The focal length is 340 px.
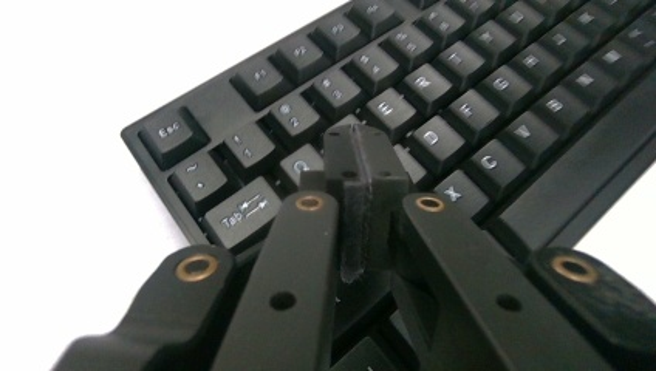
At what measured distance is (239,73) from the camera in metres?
0.12

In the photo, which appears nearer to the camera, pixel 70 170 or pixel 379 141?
pixel 379 141

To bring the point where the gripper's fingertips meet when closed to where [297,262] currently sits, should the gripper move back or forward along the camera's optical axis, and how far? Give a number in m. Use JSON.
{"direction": "back", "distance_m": 0.047}

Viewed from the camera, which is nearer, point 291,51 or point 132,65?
point 291,51

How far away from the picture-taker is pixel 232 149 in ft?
0.36

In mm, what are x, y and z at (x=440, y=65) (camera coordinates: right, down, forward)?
(43, -47, 130)

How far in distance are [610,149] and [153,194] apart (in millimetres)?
167

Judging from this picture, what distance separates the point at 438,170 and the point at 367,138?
0.096 feet

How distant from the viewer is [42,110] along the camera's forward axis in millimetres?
141

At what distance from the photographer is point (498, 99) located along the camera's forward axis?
12.3 cm

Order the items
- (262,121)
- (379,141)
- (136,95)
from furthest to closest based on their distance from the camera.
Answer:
(136,95) > (262,121) > (379,141)

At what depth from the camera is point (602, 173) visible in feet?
0.37

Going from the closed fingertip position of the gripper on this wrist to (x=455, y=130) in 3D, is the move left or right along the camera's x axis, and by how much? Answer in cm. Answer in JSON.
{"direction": "right", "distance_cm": 4.1}

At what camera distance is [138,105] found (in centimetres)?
14.3

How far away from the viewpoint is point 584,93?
0.12m

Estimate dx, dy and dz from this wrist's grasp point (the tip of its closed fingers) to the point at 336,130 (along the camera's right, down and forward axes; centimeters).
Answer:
(-0.2, -1.3, 0.3)

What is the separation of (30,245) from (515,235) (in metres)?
0.16

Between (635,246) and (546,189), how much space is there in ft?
0.15

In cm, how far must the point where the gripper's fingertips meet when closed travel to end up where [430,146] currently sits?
3.2

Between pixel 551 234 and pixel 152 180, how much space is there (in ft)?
0.42

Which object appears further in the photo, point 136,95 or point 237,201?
point 136,95

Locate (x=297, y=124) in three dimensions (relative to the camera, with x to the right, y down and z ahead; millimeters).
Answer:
(-10, -21, 115)

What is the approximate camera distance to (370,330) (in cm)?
9.4

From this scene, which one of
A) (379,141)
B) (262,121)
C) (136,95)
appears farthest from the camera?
(136,95)

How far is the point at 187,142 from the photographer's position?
0.11 meters

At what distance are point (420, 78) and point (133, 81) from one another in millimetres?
123

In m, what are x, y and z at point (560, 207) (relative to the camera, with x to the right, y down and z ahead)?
(0.075, 0.007, 0.108)
